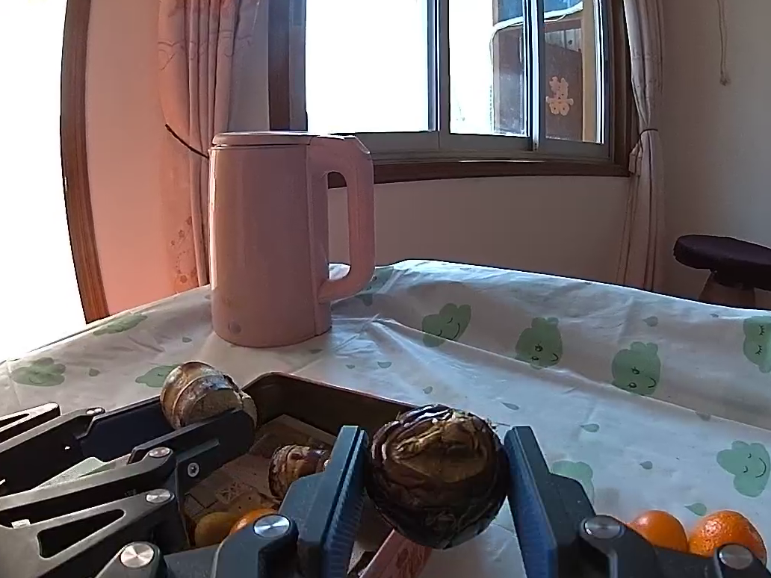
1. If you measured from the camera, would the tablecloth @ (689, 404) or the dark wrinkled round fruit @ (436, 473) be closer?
The dark wrinkled round fruit sits closer.
